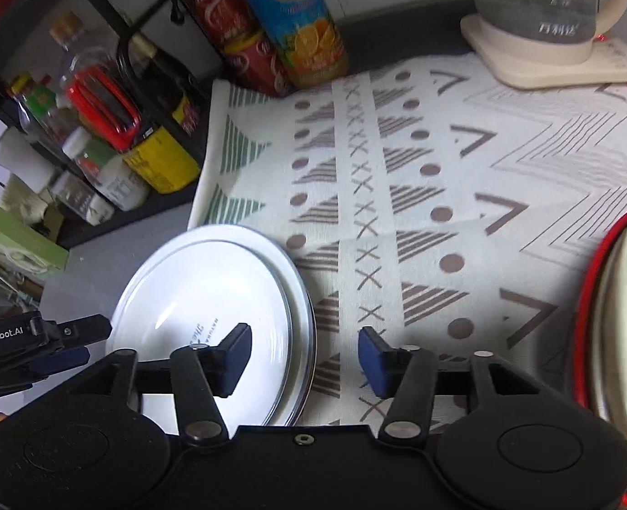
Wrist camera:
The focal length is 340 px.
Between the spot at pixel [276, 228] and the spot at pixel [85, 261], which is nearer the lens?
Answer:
Should be the spot at pixel [276, 228].
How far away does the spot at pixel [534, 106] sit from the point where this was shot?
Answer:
I'd estimate 24.9 centimetres.
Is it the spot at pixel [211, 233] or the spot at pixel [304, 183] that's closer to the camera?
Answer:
The spot at pixel [211, 233] is nearer the lens.
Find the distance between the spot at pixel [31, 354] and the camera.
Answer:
It's about 13.1 centimetres away.
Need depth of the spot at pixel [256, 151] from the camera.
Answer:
Roughly 35.8 centimetres from the viewpoint.
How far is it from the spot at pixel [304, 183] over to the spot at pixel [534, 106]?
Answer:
My estimate is 24.0 centimetres.
